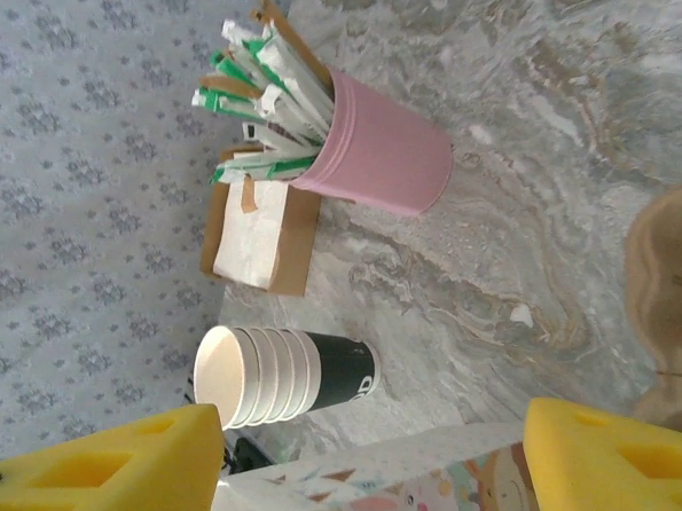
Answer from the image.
- If the hand keeps moving straight where it points, how far until the fingertips are level with the brown cardboard carrier at (681,235), in millimetres? Leave out the unit.
= 172
- If the hand keeps moving straight where it points, how far until the fingertips are level with the bag at (456,476), in millimetres? Leave out the unit.
= 82
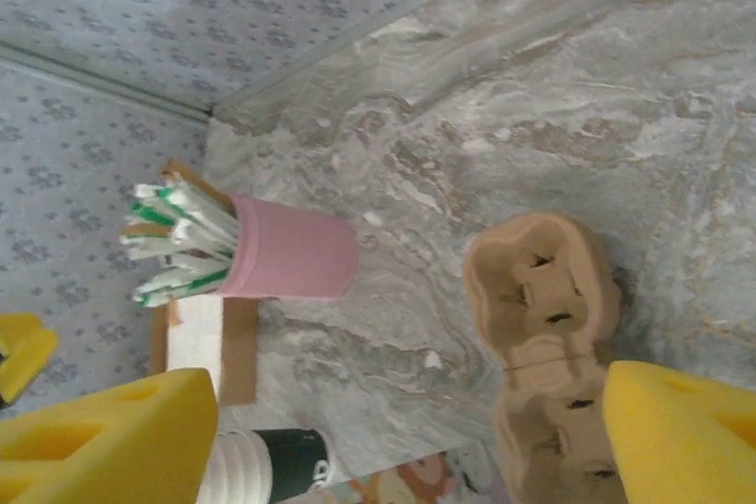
- If the hand keeps moving straight where it points, how far until the fingertips are level with the moulded brown cup carrier at (542,289), in millimetres? Leave out the unit.
= 257
